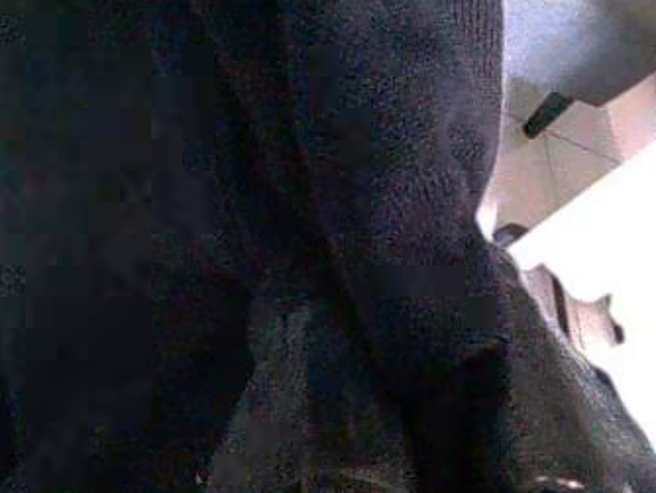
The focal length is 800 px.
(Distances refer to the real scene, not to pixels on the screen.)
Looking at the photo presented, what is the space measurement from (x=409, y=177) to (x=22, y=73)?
101mm

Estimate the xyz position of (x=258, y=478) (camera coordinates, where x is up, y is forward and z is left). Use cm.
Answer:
(-1.8, 6.1, 0.5)

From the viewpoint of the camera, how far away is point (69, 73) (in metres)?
0.133

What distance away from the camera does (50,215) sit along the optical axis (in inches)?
5.41

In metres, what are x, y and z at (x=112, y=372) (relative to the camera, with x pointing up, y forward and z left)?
(-0.021, 0.127, 0.035)

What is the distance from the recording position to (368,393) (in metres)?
0.065

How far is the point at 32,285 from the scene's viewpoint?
0.454 ft

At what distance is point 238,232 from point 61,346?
5.2 centimetres

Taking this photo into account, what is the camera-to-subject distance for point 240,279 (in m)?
0.106

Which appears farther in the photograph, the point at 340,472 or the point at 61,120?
the point at 61,120

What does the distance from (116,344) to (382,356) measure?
0.236 ft

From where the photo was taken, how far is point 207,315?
0.117 meters

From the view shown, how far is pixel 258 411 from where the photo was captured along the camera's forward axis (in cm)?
6.5

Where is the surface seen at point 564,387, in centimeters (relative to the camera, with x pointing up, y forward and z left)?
(-1.2, 6.3, -1.9)

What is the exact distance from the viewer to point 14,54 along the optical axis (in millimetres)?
142

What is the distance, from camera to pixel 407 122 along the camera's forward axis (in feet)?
0.219

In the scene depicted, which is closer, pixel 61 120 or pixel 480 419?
pixel 480 419

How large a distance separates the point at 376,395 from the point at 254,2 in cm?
3.8

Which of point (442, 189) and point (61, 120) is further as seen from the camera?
point (61, 120)

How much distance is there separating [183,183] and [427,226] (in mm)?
55
